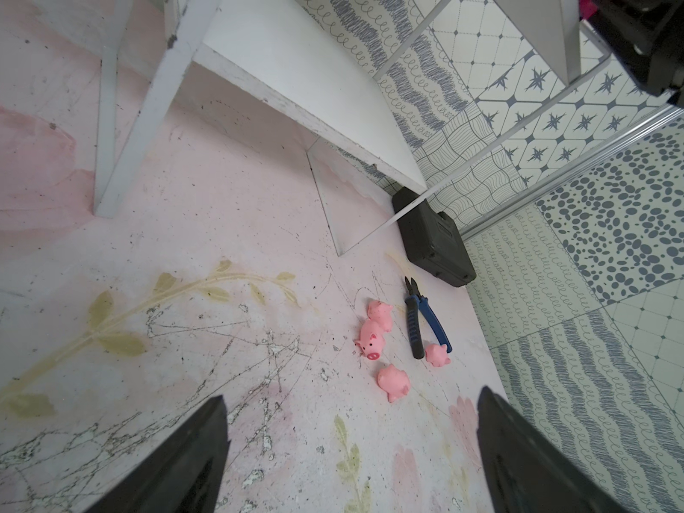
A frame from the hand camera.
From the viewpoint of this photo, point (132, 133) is 181 mm away.
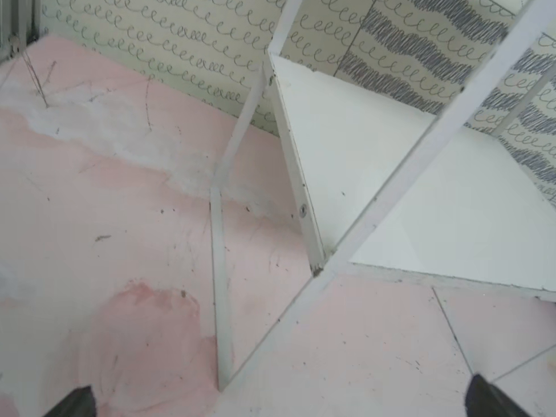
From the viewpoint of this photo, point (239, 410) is 293 mm away.
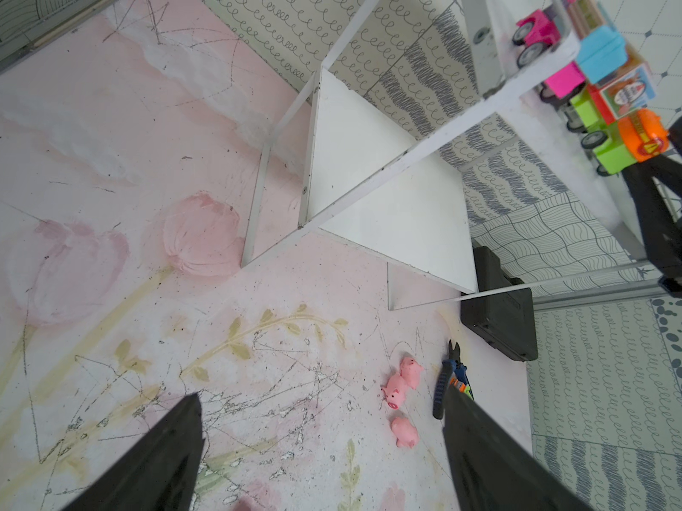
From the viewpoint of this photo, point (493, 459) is 75 mm away.
